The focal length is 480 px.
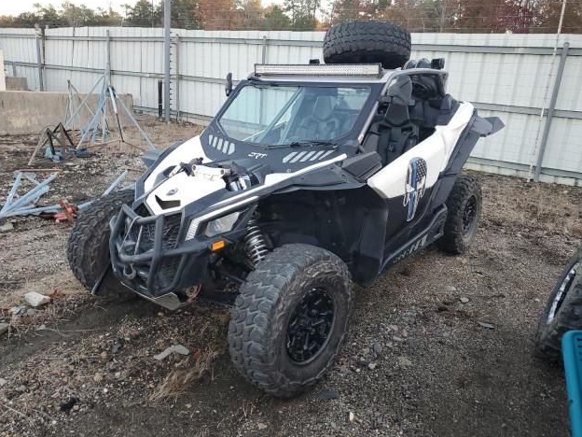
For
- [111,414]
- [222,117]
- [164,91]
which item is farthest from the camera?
[164,91]

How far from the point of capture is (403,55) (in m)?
4.59

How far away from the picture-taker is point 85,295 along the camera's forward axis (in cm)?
406

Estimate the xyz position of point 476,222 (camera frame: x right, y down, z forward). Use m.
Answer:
(2.18, 0.05, 5.63)

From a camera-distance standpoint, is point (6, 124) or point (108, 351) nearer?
point (108, 351)

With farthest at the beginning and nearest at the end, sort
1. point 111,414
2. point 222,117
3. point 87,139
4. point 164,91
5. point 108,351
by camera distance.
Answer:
point 164,91
point 87,139
point 222,117
point 108,351
point 111,414

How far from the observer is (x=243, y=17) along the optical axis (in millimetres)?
24308

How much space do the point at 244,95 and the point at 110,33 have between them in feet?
47.6

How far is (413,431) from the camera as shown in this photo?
2.71 meters

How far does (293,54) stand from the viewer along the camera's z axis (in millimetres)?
11711

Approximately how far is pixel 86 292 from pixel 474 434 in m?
3.18

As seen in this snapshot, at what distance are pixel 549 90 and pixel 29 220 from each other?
8594 mm

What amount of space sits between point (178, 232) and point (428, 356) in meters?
1.99

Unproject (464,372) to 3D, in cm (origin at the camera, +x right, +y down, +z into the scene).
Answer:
(118, 105, 327)

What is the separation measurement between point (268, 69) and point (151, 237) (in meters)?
2.04

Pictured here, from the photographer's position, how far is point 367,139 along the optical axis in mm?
3734

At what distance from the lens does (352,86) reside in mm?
3818

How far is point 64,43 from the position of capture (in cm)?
1873

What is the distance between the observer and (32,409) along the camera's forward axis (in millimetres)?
2752

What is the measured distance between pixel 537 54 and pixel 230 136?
7106mm

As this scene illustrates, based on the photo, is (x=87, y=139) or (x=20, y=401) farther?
(x=87, y=139)

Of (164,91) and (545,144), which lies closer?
(545,144)

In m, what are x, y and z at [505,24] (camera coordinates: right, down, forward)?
(7.15, -6.47, 16.01)
